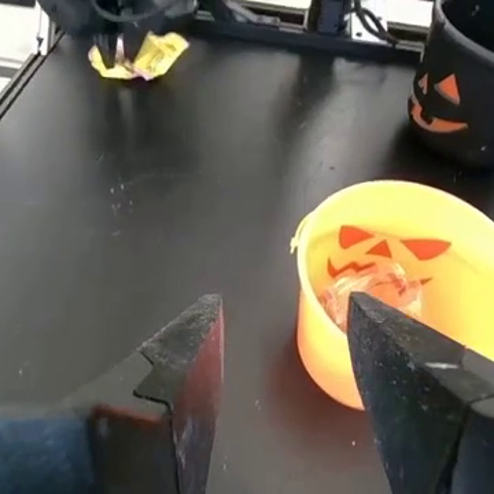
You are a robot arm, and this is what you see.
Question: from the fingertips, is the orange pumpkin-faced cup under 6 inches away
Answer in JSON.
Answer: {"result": false}

